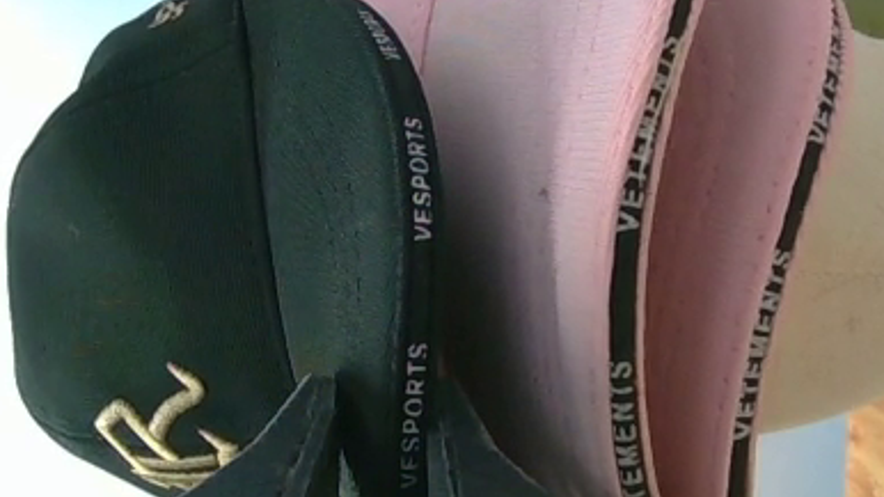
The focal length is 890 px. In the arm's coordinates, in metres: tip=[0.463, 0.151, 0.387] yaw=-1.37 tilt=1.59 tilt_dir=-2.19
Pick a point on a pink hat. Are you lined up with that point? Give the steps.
Pink hat: pixel (624, 40)
Going straight down, the gripper lands at: (563, 398)
Gap right in the image ≈ -0.009 m (measured parallel to the ground, though from here the point appears right of the landing spot)
Gap up in the image ≈ -0.056 m (measured parallel to the ground, though from here the point appears above the landing spot)
Image right, in the arm's axes = (cos(yaw), sin(yaw)) = (cos(-1.37), sin(-1.37)) = (0.199, -0.980)
Image up, in the arm's axes = (-sin(yaw), cos(yaw)) = (0.980, 0.199)
Move = gap right * image right + gap up * image up = -0.009 * (0.199, -0.980) + (-0.056) * (0.980, 0.199) = (-0.057, -0.002) m
Target = tip + move = (0.463, 0.151) + (-0.057, -0.002) = (0.406, 0.149) m
Distance to move = sqrt((-0.057)^2 + (-0.002)^2) = 0.057 m
Lined up (within 0.02 m)? 0.057 >= 0.02, so no
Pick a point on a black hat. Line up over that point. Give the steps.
Black hat: pixel (227, 200)
Going straight down, the gripper lands at: (563, 398)
Gap right in the image ≈ 0.033 m (measured parallel to the ground, though from here the point appears left of the landing spot)
Gap up in the image ≈ -0.034 m (measured parallel to the ground, though from here the point appears above the landing spot)
Image right, in the arm's axes = (cos(yaw), sin(yaw)) = (cos(-1.37), sin(-1.37)) = (0.199, -0.980)
Image up, in the arm's axes = (-sin(yaw), cos(yaw)) = (0.980, 0.199)
Move = gap right * image right + gap up * image up = 0.033 * (0.199, -0.980) + (-0.034) * (0.980, 0.199) = (-0.027, -0.039) m
Target = tip + move = (0.463, 0.151) + (-0.027, -0.039) = (0.436, 0.112) m
Distance to move = sqrt((-0.027)^2 + (-0.039)^2) = 0.047 m
Lined up already (within 0.02 m)? 0.047 >= 0.02, so no
